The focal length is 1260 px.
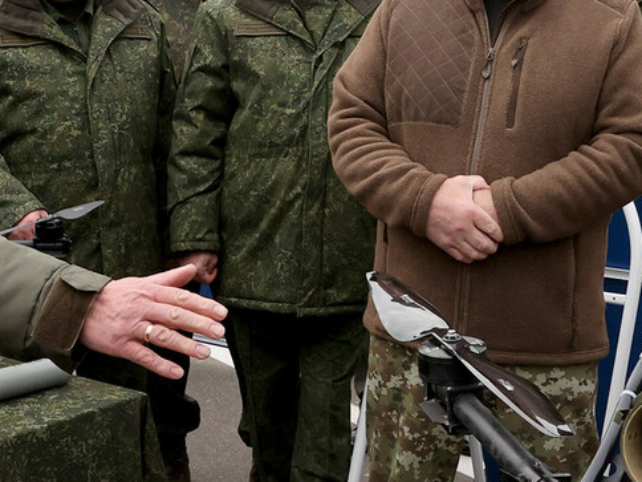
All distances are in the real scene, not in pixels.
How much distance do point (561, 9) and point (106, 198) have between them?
6.23 feet

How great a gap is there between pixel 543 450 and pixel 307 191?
1.35 m

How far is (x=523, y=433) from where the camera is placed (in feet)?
10.6

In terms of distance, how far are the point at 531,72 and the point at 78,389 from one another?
1.44 metres

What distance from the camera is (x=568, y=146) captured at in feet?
10.7

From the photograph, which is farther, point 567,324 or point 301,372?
point 301,372

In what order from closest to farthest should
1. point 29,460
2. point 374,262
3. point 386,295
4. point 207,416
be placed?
point 386,295, point 29,460, point 374,262, point 207,416

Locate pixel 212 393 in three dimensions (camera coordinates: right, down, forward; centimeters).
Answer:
(-55, 79, 667)

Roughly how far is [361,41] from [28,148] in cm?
148

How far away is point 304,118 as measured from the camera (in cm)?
421

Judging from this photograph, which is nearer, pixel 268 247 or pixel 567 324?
pixel 567 324

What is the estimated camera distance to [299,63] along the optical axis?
423cm

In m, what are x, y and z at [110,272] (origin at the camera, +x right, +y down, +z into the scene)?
(-0.73, 0.11, 4.52)

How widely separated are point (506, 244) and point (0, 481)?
133 centimetres

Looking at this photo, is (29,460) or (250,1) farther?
(250,1)

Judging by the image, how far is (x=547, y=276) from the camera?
3262 mm

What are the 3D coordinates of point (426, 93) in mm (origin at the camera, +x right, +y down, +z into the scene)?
(277, -388, 3307)

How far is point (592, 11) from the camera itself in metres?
3.27

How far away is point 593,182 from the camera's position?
3.15 metres

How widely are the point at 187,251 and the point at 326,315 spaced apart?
1.86 feet

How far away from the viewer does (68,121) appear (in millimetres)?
4437

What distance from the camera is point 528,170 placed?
324 centimetres

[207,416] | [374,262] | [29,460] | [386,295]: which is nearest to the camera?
[386,295]
